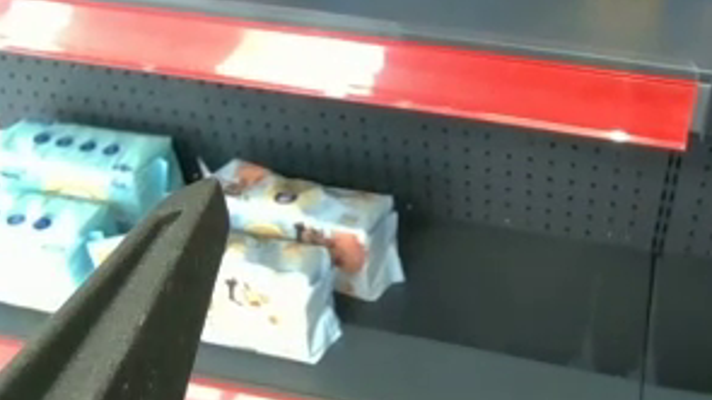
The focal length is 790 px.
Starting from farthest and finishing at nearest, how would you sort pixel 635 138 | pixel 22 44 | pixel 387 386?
pixel 387 386 > pixel 22 44 > pixel 635 138

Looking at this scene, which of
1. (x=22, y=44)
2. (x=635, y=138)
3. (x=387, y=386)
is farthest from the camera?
(x=387, y=386)

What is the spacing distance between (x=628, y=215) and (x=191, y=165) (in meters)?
0.528

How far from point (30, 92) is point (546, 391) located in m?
0.709

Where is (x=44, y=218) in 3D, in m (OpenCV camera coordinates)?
(-0.296, 0.019, 0.820)

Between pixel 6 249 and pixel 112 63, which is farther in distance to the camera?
pixel 6 249

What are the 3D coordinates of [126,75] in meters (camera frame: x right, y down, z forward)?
(-0.250, -0.138, 0.942)

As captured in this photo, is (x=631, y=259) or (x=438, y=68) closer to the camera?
(x=438, y=68)

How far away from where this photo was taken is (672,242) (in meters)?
0.842

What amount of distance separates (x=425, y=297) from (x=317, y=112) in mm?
241

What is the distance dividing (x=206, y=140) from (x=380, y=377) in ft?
1.274

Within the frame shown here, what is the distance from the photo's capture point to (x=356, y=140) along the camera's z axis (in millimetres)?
902

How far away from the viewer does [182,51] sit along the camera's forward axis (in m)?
0.512

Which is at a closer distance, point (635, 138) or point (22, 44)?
point (635, 138)

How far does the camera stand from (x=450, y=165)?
0.880 m

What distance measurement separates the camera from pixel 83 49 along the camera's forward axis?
53.9cm

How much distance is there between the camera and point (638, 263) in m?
0.833

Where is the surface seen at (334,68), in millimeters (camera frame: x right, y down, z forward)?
(-10, -77, 477)

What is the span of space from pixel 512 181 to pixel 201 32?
0.457 m

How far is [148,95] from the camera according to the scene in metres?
0.959

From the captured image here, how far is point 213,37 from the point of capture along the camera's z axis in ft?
1.644

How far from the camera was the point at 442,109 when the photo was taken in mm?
460

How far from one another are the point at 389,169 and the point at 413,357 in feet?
0.801
